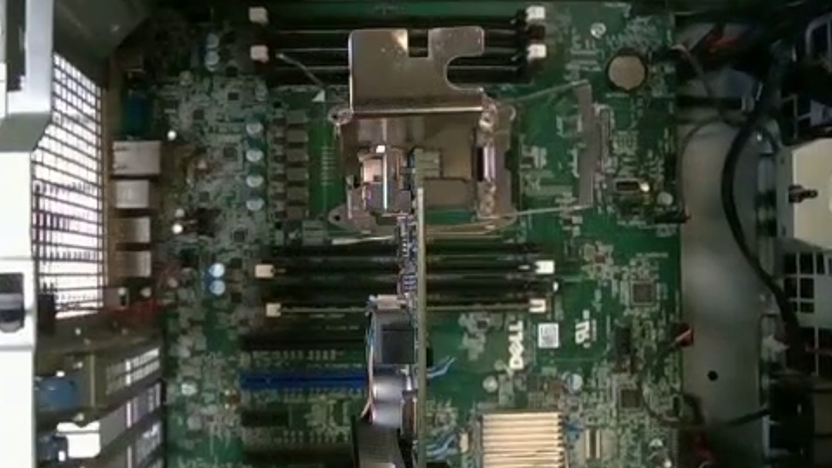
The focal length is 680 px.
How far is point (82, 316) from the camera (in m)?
0.303
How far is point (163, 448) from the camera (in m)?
0.370
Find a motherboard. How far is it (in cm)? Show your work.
Location: (557, 333)
Edges: (155, 274), (678, 274)
Apparent span = 678 - 155 = 523 px
Actual span ≈ 28.3 cm
Distance from the camera = focal length * actual span / apparent span = 680 * 28.3 / 523 = 36.8 cm
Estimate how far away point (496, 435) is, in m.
0.367
